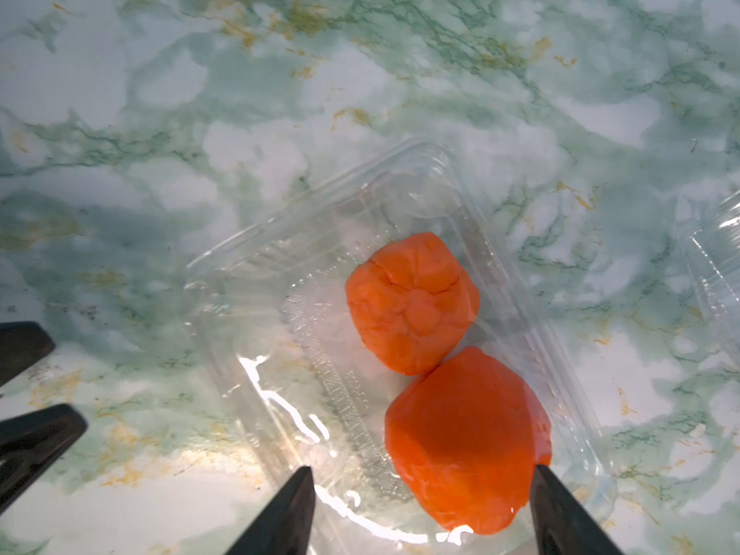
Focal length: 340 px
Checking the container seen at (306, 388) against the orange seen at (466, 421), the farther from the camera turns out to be the container.
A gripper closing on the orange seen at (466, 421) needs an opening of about 68 mm.
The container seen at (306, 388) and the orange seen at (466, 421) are 104 mm apart.
